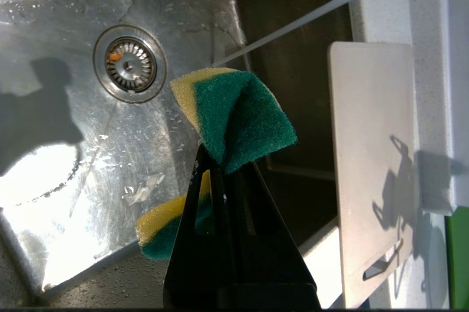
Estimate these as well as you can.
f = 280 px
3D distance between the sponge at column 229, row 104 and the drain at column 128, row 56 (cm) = 38
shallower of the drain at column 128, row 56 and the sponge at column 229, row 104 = sponge
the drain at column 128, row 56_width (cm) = 12
